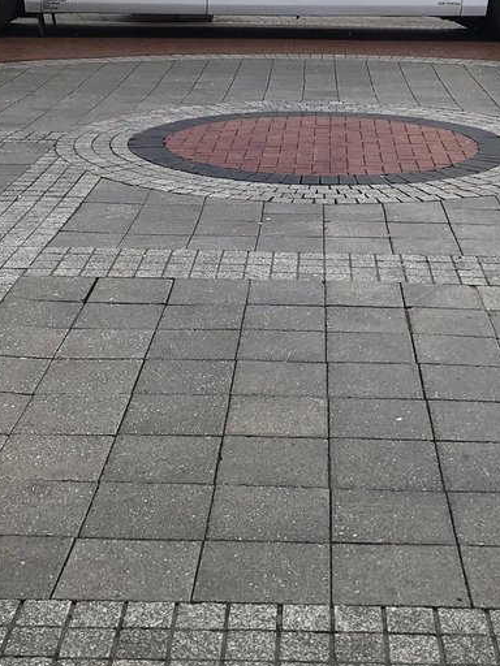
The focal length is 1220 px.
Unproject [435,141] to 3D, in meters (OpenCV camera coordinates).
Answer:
(1.32, -1.36, 8.52)

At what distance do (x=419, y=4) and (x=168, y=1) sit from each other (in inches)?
115

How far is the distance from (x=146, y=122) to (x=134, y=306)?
4.16 metres

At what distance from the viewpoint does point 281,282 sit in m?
5.55

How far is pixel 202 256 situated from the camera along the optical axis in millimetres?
5922

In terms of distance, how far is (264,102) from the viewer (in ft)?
32.8

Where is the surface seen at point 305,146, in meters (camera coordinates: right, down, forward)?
(0.38, -1.28, 8.28)

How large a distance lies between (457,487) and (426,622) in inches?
28.4

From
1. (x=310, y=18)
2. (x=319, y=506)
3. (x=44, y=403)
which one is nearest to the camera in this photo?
(x=319, y=506)

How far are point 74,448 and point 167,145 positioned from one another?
4.65 metres

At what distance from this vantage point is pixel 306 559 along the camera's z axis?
3.36 meters

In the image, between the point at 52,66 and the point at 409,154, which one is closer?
the point at 409,154

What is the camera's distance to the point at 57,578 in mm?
3280

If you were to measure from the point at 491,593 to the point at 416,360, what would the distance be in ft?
5.17

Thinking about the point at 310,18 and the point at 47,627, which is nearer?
the point at 47,627

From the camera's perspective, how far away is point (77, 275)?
18.5ft

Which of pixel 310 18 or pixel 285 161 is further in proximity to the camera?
pixel 310 18

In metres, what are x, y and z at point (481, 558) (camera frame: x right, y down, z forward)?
(0.63, 0.61, 3.36)

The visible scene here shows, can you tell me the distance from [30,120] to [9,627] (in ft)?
21.8

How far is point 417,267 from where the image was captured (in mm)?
5772

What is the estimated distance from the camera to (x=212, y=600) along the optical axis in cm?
318

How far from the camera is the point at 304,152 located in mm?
8074

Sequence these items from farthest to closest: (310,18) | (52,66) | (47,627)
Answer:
(310,18) → (52,66) → (47,627)
